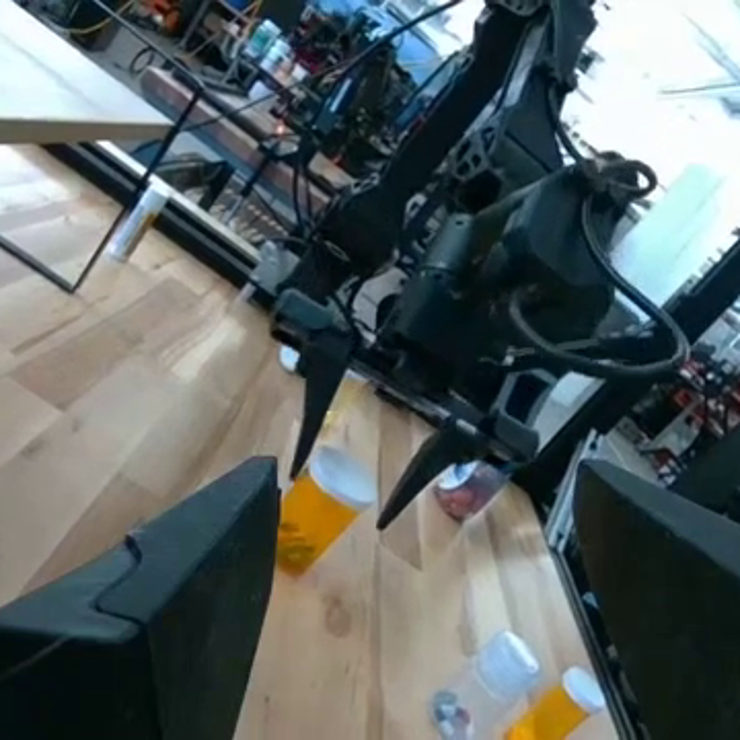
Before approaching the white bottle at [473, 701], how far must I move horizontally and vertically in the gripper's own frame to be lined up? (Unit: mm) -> Move the gripper 42 millimetres to the right and 245 millimetres down.
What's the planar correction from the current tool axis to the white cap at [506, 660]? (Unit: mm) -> To center the white cap at [506, 660] on the tool axis, the gripper moves 58 millimetres to the right and 216 millimetres down.
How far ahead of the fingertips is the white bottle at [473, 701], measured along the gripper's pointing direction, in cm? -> About 19.2 centimetres, forward only.
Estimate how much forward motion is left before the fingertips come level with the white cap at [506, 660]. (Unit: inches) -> Estimated 7.6 inches.
